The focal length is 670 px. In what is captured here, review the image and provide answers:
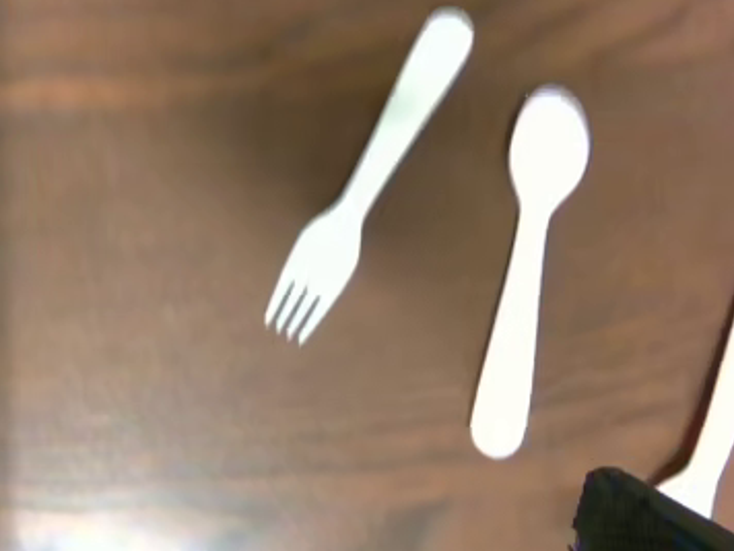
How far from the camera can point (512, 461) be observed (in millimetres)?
291

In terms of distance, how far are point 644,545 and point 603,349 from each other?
0.746 feet

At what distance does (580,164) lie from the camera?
1.007 feet

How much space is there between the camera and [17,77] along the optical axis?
0.904ft

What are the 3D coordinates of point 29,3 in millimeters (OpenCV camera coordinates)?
(-152, -124, 280)

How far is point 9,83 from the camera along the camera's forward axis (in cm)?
27.4

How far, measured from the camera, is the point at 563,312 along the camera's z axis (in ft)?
0.992

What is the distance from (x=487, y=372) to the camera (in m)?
0.292

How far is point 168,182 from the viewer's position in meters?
0.281

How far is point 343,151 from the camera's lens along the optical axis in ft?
0.969

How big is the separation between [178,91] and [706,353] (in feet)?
0.833

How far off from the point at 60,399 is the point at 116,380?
0.080 feet

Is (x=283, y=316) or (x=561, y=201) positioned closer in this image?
(x=283, y=316)

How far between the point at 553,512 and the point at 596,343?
0.073 metres

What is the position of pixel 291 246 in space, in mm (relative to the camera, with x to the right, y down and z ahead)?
(-33, -12, 287)

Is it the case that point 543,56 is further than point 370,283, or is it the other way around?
point 543,56

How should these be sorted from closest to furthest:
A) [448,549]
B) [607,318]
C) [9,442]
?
[9,442] → [448,549] → [607,318]

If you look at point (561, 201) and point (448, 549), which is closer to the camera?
point (448, 549)

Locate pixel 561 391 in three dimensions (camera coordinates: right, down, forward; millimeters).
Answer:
(80, 48, 298)

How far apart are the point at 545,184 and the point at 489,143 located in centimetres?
3.0

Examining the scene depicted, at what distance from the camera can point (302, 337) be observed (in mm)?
283

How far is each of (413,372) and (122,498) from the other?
0.431ft

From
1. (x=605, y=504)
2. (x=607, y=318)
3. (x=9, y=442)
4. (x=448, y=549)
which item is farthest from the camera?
(x=607, y=318)
